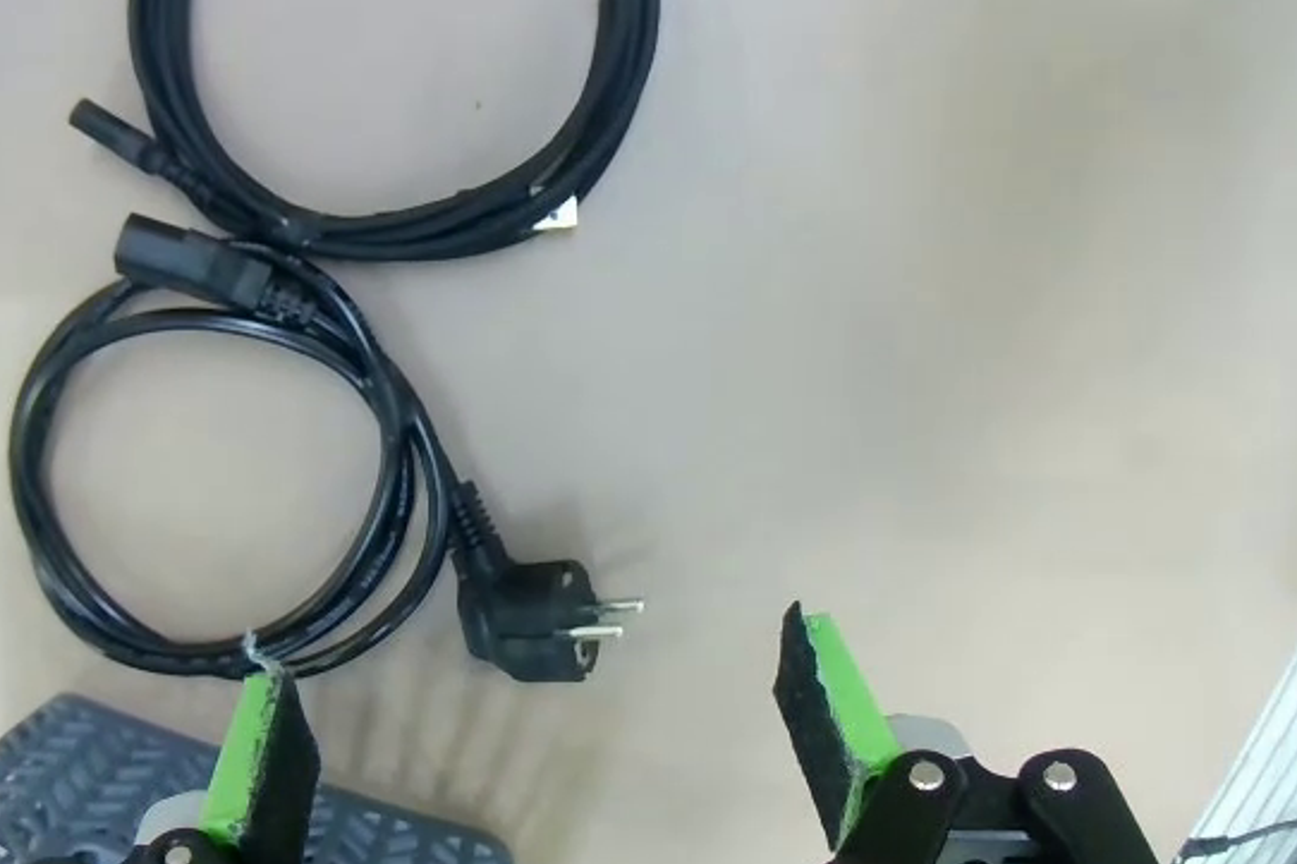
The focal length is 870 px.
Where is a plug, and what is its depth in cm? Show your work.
Location: (534, 616)
Opposite edges: (452, 556), (596, 654)
Apparent size = √((596 − 452)² + (654 − 556)²) = 174 px
Physical size ≈ 5.3 cm
Distance = focal length × physical size / apparent size = 870 × 5.3 / 174 = 26.5 cm
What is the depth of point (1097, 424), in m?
0.252
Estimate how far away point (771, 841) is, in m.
0.296
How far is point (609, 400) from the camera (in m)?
0.259
